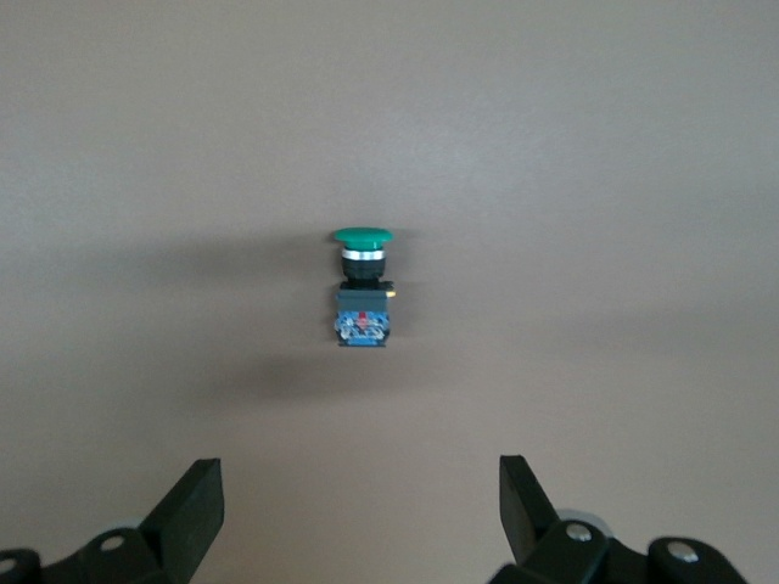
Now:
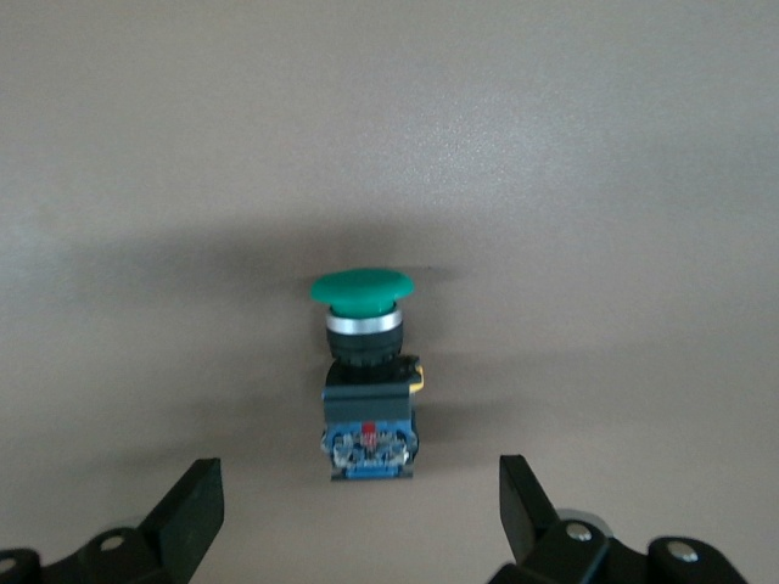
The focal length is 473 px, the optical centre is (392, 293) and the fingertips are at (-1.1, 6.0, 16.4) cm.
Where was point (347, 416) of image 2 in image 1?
[350, 307]
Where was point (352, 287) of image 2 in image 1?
[359, 233]
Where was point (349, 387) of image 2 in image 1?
[353, 291]
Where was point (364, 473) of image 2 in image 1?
[358, 343]
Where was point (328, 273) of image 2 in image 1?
[343, 226]
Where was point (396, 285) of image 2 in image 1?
[385, 234]
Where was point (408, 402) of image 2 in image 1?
[385, 301]
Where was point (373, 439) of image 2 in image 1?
[364, 322]
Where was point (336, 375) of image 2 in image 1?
[345, 284]
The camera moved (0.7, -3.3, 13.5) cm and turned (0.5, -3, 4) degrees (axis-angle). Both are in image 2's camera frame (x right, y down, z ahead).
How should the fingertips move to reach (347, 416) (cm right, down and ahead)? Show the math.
Match in image 1: (350, 307)
Lens distortion: small
With the camera's turn undone = (350, 307) rotated by (-0.5, 3, -4) degrees = (376, 313)
Parallax in y = 313 - 416 = -103 px
Pixels from centre = 313 - 293 = 20 px
Depth = (focal length × move down - pixels from centre × move ahead) / parallax = (473 × (-3.3) - 20 × 13.5) / (-103) = (-1560.9 - 270) / (-103) = -1830.9 / (-103) = 17.8 cm
Right of the camera = (x - centre x) × depth / focal length = (347 - 392) × 17.8 / 473 = -1.7 cm
Down from the camera = (y - centre y) × depth / focal length = (416 - 293) × 17.8 / 473 = 4.6 cm
Offset = (right, down, depth) - fingertips = (-1.7, 4.6, 17.8) - (-1.1, 6.0, 16.4) = (-0.6, -1.4, 1.4) cm
Between the fingers? no
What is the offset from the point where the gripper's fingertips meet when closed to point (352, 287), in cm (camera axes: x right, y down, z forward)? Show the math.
Match in image 1: (359, 233)
Lens distortion: small
With the camera's turn undone = (359, 233) rotated by (-0.5, 3, -4) degrees = (380, 239)
Parallax in y = 239 - 287 = -48 px
Pixels from centre = 239 - 293 = -54 px
Depth = (focal length × move down - pixels from centre × move ahead) / parallax = (473 × (-3.3) - (-54) × 13.5) / (-48) = (-1560.9 - (-729)) / (-48) = -831.9 / (-48) = 17.3 cm
Right of the camera = (x - centre x) × depth / focal length = (352 - 392) × 17.3 / 473 = -1.5 cm
Down from the camera = (y - centre y) × depth / focal length = (287 - 293) × 17.3 / 473 = -0.2 cm
Offset = (right, down, depth) - fingertips = (-1.5, -0.2, 17.3) - (-1.1, 6.0, 16.4) = (-0.4, -6.2, 0.9) cm
Between the fingers? no
